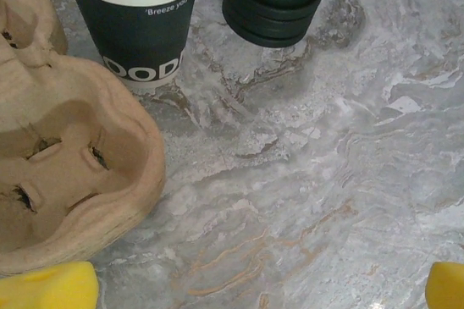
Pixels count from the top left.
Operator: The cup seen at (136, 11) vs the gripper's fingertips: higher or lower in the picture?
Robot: higher
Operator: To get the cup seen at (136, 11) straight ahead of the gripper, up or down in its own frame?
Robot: up
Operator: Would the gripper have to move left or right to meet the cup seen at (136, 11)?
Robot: left
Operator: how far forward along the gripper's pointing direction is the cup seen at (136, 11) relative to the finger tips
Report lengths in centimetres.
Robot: 13.6
